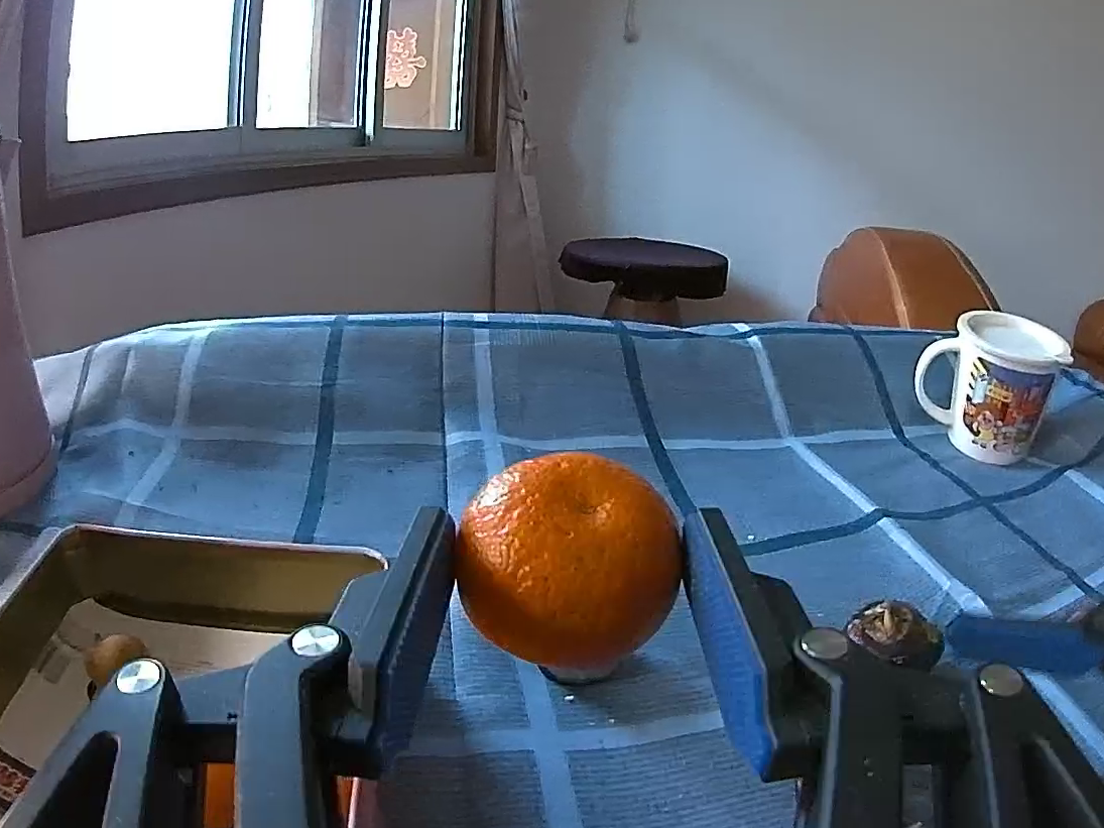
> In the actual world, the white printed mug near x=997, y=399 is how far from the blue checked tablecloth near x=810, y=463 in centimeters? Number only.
15.9
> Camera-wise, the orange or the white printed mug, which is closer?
orange
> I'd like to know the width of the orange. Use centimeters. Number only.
4.4
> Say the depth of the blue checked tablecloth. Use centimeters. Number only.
38.6
